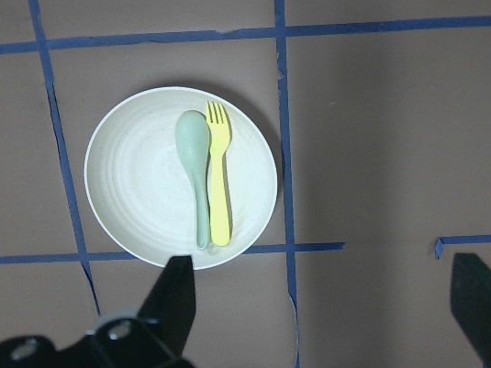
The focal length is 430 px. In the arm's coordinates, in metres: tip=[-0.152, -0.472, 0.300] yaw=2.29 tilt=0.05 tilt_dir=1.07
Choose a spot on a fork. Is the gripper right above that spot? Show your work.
Fork: at (217, 119)
Going straight down, the gripper lands at: (302, 124)
Gap right in the image ≈ -0.088 m
Gap up in the image ≈ 0.008 m
Image right, in the arm's axes = (cos(yaw), sin(yaw)) = (cos(2.29), sin(2.29)) = (-0.659, 0.752)
Image up, in the arm's axes = (-sin(yaw), cos(yaw)) = (-0.752, -0.659)
Move = gap right · image right + gap up · image up = -0.088 · (-0.659, 0.752) + 0.008 · (-0.752, -0.659) = (0.052, -0.071) m
Target = tip + move = (-0.152, -0.472) + (0.052, -0.071) = (-0.100, -0.543) m
Distance to move = √(0.052² + (-0.071)²) = 0.088 m
Lined up (within 0.02 m)? 0.088 ≥ 0.02, so no
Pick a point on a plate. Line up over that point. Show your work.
Plate: at (139, 191)
Going straight down, the gripper lands at: (302, 124)
Gap right in the image ≈ -0.180 m
Gap up in the image ≈ -0.072 m
Image right, in the arm's axes = (cos(yaw), sin(yaw)) = (cos(2.29), sin(2.29)) = (-0.659, 0.752)
Image up, in the arm's axes = (-sin(yaw), cos(yaw)) = (-0.752, -0.659)
Move = gap right · image right + gap up · image up = -0.180 · (-0.659, 0.752) + (-0.072) · (-0.752, -0.659) = (0.173, -0.088) m
Target = tip + move = (-0.152, -0.472) + (0.173, -0.088) = (0.021, -0.560) m
Distance to move = √(0.173² + (-0.088)²) = 0.194 m
Lined up already (within 0.02 m)? 0.194 ≥ 0.02, so no
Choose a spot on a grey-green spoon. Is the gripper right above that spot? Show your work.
Grey-green spoon: at (193, 135)
Going straight down, the gripper lands at: (302, 124)
Gap right in the image ≈ -0.112 m
Gap up in the image ≈ -0.007 m
Image right, in the arm's axes = (cos(yaw), sin(yaw)) = (cos(2.29), sin(2.29)) = (-0.659, 0.752)
Image up, in the arm's axes = (-sin(yaw), cos(yaw)) = (-0.752, -0.659)
Move = gap right · image right + gap up · image up = -0.112 · (-0.659, 0.752) + (-0.007) · (-0.752, -0.659) = (0.079, -0.080) m
Target = tip + move = (-0.152, -0.472) + (0.079, -0.080) = (-0.073, -0.552) m
Distance to move = √(0.079² + (-0.080)²) = 0.112 m
Lined up (within 0.02 m)? 0.112 ≥ 0.02, so no
